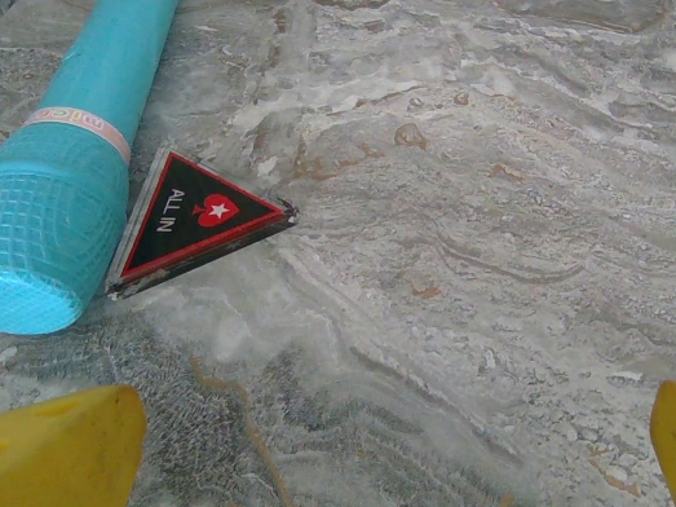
> If the arm is centered on the black-and-red triangular card at column 193, row 215 and needs to be centered on the turquoise tube, does it move left or right in the camera view?
left
> When the turquoise tube is dragged toward the photo's centre, which side of it leads, right or left?
right
